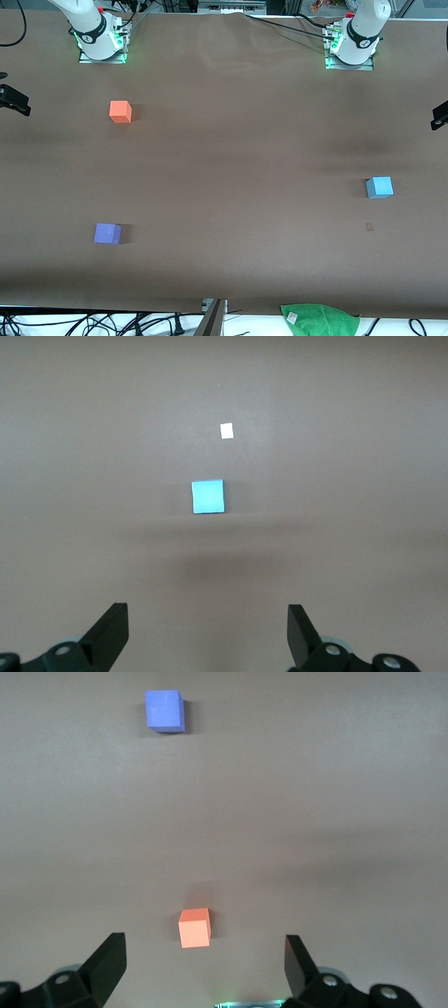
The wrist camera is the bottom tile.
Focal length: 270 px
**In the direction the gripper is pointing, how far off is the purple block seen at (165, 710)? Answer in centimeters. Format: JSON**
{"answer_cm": 34.7}

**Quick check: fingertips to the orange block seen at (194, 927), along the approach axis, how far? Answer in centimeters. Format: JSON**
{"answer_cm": 40.1}

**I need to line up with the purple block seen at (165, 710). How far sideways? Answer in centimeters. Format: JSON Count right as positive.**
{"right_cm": -9.4}

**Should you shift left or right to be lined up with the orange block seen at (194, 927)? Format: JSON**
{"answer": "left"}

